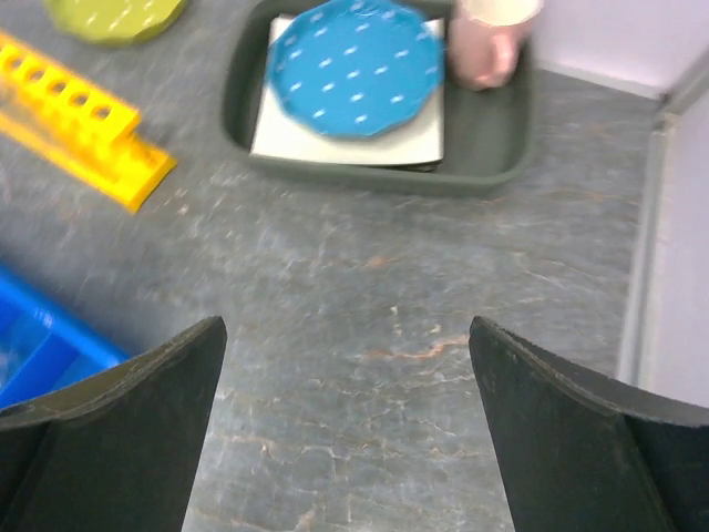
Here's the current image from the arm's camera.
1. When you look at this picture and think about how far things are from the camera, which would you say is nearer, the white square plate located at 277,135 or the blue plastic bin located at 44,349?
The blue plastic bin.
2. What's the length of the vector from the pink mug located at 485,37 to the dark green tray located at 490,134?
About 4.3 inches.
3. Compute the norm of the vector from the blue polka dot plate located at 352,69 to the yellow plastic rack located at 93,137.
About 12.2 inches.
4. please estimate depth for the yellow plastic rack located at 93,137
About 19.5 inches.
